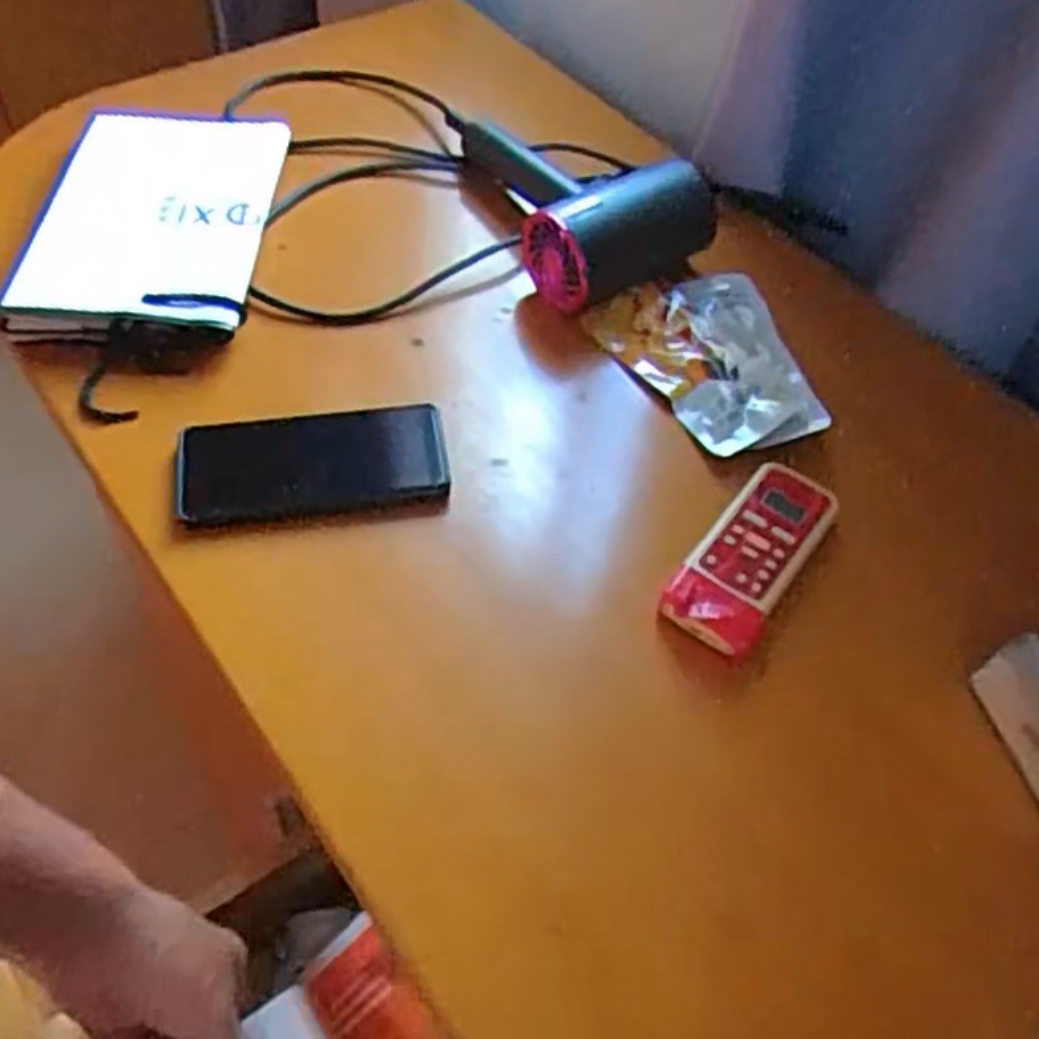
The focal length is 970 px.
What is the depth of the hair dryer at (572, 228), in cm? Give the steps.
Edge pixels: (465, 158), (716, 206)
Real span across the line of sight ≈ 19.3 cm
Apparent span = sqrt((716 - 465)^2 + (206 - 158)^2) = 256 px
Depth = focal length * real span / apparent span = 970 * 19.3 / 256 = 73.1 cm
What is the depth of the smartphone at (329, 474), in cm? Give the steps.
Edge pixels: (173, 481), (447, 453)
Real span across the line of sight ≈ 17.0 cm
Apparent span = sqrt((447 - 173)^2 + (481 - 453)^2) = 275 px
Depth = focal length * real span / apparent span = 970 * 17.0 / 275 = 60.0 cm
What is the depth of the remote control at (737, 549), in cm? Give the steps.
Edge pixels: (801, 473), (694, 638)
Real span across the line of sight ≈ 11.5 cm
Apparent span = sqrt((801 - 694)^2 + (638 - 473)^2) = 197 px
Depth = focal length * real span / apparent span = 970 * 11.5 / 197 = 56.6 cm
